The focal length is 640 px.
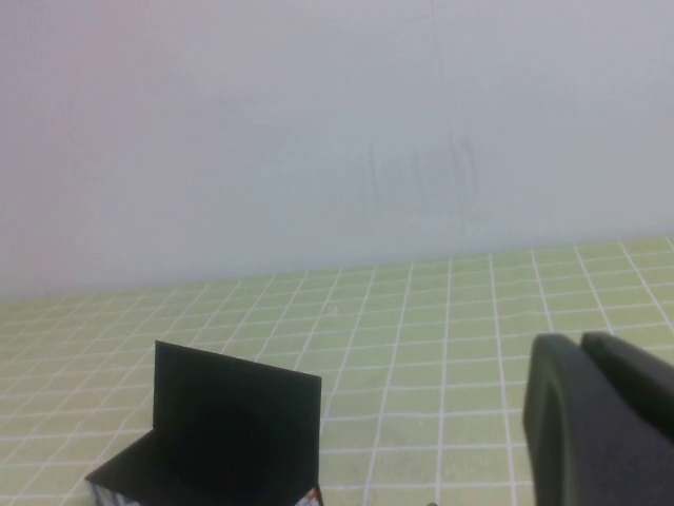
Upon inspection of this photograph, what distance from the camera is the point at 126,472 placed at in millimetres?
453

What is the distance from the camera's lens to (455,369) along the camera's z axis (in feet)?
1.792

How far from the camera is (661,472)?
6.4 cm

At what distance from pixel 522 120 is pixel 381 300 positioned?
0.258 meters

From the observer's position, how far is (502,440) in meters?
0.449

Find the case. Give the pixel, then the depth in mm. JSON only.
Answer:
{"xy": [226, 432], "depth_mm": 434}

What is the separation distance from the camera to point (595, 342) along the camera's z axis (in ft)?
0.363

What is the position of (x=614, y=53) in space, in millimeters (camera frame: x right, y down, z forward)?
(293, -224, 676)

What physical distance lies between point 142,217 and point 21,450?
389mm

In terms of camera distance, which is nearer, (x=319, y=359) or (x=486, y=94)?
(x=319, y=359)

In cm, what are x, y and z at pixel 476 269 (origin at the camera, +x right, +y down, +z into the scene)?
(16.4, 0.3, 74.3)

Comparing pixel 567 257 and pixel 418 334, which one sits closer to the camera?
pixel 418 334

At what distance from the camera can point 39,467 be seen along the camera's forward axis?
53.5 cm

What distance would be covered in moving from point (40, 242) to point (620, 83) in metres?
0.785

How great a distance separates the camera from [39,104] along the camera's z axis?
84.0 centimetres

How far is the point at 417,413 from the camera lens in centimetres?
49.7

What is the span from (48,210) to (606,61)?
2.417ft

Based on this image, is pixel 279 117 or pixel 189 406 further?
pixel 279 117
